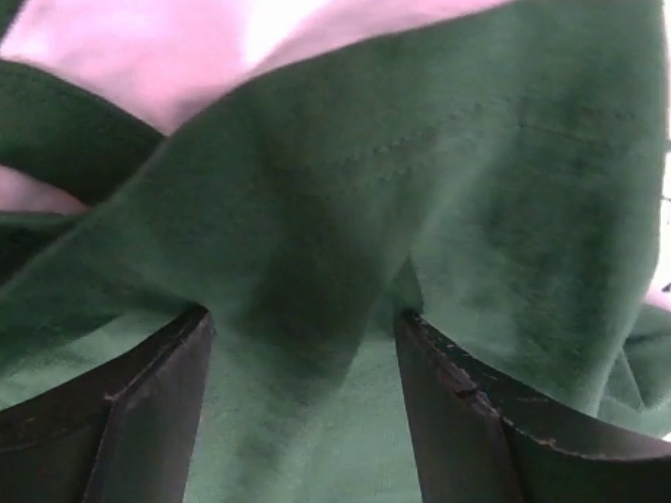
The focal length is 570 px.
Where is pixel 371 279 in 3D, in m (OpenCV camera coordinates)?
(0.008, 0.007, 0.137)

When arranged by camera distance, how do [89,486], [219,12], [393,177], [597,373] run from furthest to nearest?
1. [597,373]
2. [393,177]
3. [219,12]
4. [89,486]

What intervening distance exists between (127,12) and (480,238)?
0.090 meters

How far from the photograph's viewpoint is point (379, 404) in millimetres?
177

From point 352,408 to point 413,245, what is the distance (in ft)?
0.226

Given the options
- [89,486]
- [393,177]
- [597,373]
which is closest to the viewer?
[89,486]

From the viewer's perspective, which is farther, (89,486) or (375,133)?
(375,133)

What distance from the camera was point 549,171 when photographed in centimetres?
12.3

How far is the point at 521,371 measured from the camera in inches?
6.18

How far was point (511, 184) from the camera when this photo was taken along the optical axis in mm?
127

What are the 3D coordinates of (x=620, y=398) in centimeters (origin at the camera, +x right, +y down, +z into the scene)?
(8.0, 4.1, 16.2)

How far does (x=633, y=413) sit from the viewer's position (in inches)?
6.64

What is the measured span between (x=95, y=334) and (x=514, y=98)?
0.110m

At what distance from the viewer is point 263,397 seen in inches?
6.41

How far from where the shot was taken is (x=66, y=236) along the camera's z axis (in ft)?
0.376

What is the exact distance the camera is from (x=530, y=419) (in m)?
0.082

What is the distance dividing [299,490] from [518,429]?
0.145 meters

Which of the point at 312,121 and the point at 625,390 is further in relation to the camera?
the point at 625,390

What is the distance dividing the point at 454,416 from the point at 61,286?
0.086m

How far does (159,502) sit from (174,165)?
6.5cm

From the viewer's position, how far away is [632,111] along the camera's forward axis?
0.111 meters

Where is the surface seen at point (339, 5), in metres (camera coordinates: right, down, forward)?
(0.001, -0.043, 0.098)

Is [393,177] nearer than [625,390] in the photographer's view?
Yes
